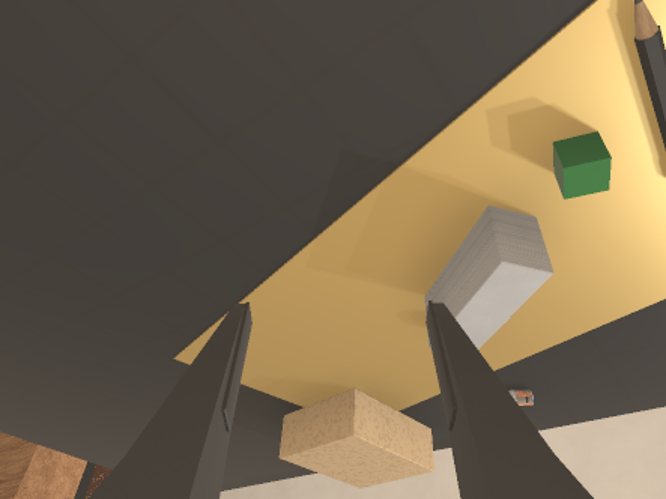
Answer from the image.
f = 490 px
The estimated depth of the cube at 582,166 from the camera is 23.6 cm.
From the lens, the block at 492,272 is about 26.4 cm away.
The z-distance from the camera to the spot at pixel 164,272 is 35.3 cm.
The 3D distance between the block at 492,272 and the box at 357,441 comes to 25.7 cm.
